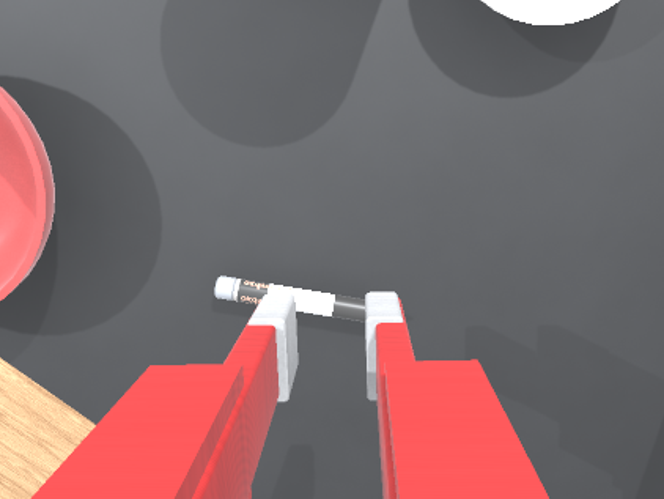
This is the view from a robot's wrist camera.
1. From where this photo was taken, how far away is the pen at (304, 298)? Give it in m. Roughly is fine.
0.23 m
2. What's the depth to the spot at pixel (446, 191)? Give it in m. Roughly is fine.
0.23 m
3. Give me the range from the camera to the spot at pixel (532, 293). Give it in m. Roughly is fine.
0.24 m
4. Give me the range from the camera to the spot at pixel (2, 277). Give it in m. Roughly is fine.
0.22 m
